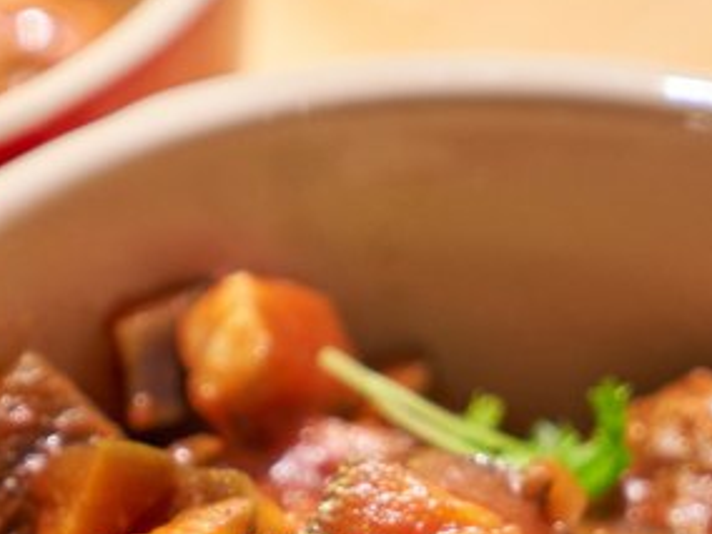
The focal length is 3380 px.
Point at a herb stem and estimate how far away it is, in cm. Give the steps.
Position in the image: (412, 409)
Edges: (317, 357), (500, 455)
Span in the image = √((500 − 317)² + (455 − 357)²) = 208 px
Actual span ≈ 2.3 cm
Distance from the camera = focal length × actual span / span in the image = 3380 × 2.3 / 208 = 37.4 cm
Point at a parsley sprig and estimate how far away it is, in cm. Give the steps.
Position in the image: (490, 419)
Edges: (322, 367), (628, 455)
Span in the image = √((628 − 322)² + (455 − 367)²) = 318 px
Actual span ≈ 3.6 cm
Distance from the camera = focal length × actual span / span in the image = 3380 × 3.6 / 318 = 38.3 cm
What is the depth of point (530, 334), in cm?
39.8
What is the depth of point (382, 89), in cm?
37.8
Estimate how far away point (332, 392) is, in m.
0.38
